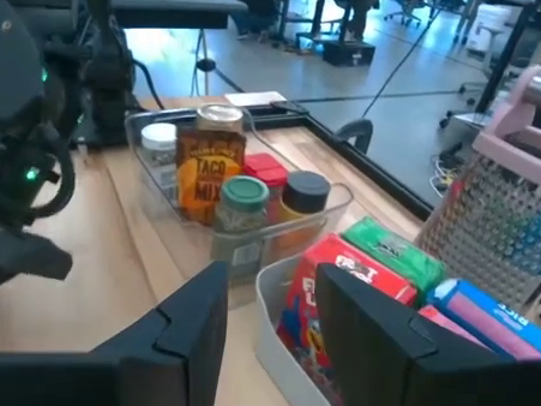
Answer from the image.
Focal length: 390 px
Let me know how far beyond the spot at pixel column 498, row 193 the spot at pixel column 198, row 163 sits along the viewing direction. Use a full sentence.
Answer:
The spot at pixel column 198, row 163 sits deeper in the scene than the spot at pixel column 498, row 193, by 9.1cm.
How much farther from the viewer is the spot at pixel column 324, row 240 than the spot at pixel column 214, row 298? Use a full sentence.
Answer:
Relative to the camera, the spot at pixel column 324, row 240 is deeper than the spot at pixel column 214, row 298 by 21.3cm.
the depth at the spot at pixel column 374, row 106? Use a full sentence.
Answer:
In camera coordinates, the spot at pixel column 374, row 106 has a depth of 346.4cm.
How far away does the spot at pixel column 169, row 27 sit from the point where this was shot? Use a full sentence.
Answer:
Relative to the camera, the spot at pixel column 169, row 27 sits at a depth of 93.8cm.
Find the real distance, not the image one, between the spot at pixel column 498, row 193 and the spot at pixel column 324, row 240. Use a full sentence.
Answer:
The real-world distance between the spot at pixel column 498, row 193 and the spot at pixel column 324, row 240 is approximately 16.7cm.
